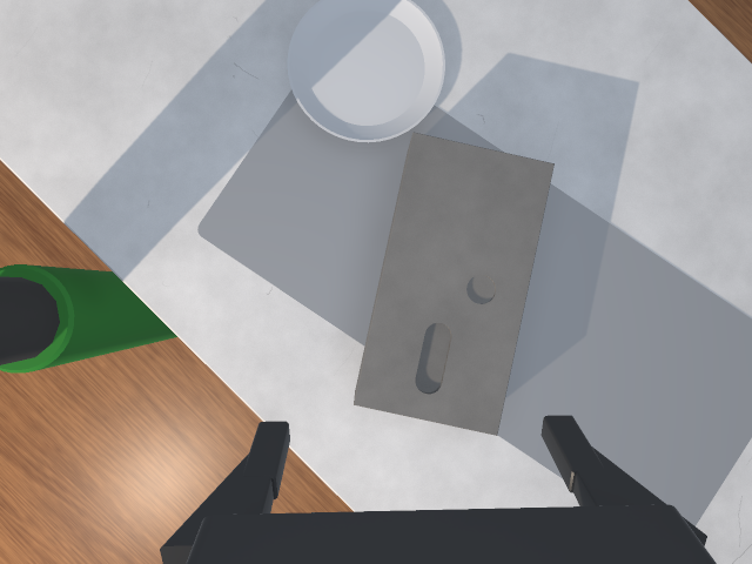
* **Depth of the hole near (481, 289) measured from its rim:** 0.3 centimetres
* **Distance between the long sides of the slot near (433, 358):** 2.1 centimetres
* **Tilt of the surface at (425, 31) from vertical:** 64 deg
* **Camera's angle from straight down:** 2 deg
